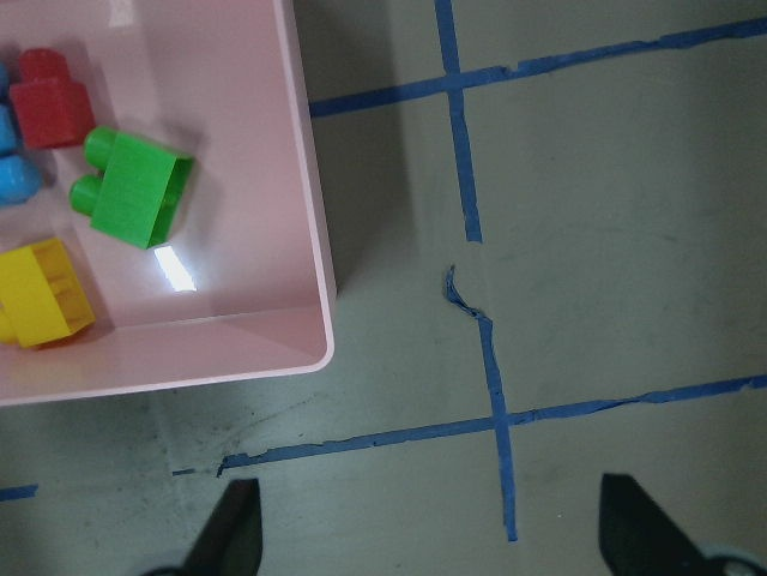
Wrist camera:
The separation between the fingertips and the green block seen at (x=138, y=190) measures 273 mm.
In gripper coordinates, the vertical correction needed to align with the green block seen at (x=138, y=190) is 102 mm up.
